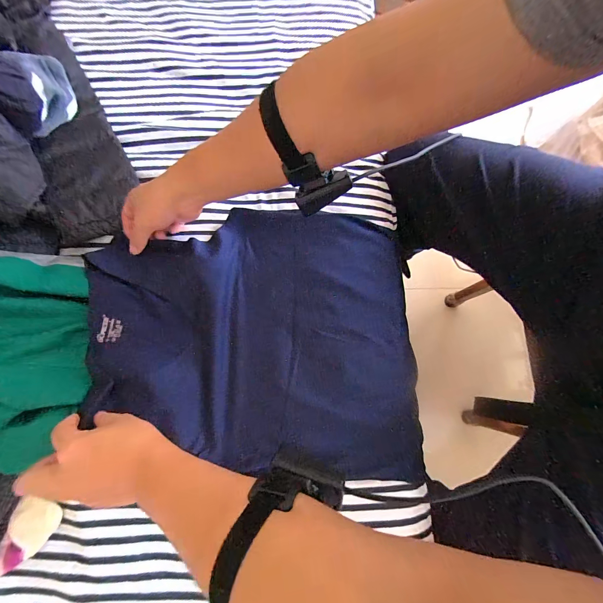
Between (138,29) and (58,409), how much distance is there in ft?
2.233

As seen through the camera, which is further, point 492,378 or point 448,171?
point 492,378

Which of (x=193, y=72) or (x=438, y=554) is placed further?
(x=193, y=72)

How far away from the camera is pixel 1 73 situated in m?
0.397

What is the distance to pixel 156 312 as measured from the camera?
42.8 cm

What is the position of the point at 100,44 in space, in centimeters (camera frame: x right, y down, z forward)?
(-37.5, -47.8, 54.4)

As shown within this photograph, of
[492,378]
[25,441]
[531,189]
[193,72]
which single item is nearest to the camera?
[25,441]

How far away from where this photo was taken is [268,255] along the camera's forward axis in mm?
461

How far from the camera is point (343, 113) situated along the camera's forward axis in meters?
0.260

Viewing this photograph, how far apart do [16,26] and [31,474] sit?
71.5 centimetres

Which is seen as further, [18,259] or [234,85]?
[234,85]

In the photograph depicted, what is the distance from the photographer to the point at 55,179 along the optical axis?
0.452 metres

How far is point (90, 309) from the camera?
399 mm

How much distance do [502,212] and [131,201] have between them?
0.541 metres

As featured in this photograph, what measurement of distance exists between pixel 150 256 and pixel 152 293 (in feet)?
0.188

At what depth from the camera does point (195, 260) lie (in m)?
0.452

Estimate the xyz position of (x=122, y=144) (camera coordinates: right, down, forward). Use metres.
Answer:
(-0.305, -0.268, 0.499)

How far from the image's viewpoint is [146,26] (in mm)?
567

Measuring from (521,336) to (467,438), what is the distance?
347 mm

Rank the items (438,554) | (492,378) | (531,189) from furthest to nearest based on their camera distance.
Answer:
(492,378), (531,189), (438,554)

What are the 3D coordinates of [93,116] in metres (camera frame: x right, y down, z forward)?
(-0.356, -0.317, 0.500)

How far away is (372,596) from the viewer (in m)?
0.152

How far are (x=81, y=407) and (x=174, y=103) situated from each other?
0.516 metres
